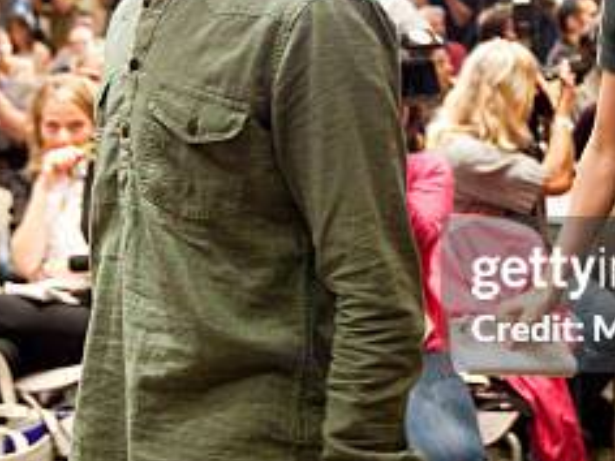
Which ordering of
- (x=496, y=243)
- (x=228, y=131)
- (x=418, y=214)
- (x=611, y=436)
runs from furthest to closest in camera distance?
(x=611, y=436) → (x=496, y=243) → (x=418, y=214) → (x=228, y=131)

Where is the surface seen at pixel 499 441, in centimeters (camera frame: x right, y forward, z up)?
(41, 238, -45)

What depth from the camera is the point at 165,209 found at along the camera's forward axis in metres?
1.01

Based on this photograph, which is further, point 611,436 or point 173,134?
point 611,436

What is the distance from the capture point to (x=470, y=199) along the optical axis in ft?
9.15

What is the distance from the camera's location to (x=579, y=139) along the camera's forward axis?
3.18 m

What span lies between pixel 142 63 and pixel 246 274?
0.23m

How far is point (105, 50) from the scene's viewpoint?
3.87 ft

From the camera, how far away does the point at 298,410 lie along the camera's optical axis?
3.29 feet

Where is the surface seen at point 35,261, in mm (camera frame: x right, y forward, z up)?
(-771, 3073, -86)

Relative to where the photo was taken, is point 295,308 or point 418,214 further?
point 418,214

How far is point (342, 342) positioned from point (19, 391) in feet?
6.66

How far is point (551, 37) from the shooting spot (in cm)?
522

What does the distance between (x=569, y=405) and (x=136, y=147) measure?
1720 mm

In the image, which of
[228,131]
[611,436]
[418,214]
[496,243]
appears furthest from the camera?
[611,436]

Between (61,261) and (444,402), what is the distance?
1.31m

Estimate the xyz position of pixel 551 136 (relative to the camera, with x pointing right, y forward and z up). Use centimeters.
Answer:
(77, 339, 30)

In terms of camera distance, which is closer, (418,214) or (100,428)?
(100,428)

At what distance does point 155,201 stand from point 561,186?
2.32 m

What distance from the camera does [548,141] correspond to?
3.48m

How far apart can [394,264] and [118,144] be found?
32 centimetres

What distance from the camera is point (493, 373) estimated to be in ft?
8.32

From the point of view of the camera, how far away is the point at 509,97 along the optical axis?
284 cm
